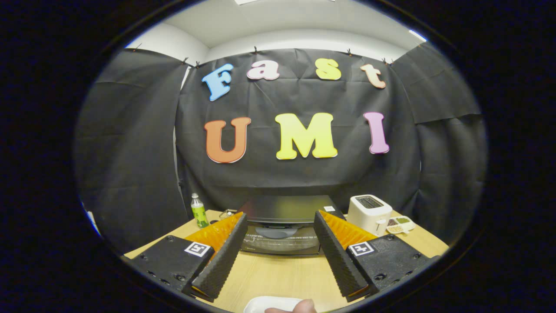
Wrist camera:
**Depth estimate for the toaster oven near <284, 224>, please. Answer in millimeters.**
332

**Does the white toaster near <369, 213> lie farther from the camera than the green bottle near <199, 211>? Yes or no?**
no

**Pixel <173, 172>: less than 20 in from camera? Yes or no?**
no

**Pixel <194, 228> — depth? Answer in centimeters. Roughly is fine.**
50

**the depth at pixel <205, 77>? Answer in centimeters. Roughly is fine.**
77

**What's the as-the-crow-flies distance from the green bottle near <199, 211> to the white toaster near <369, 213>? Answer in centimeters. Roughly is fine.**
67

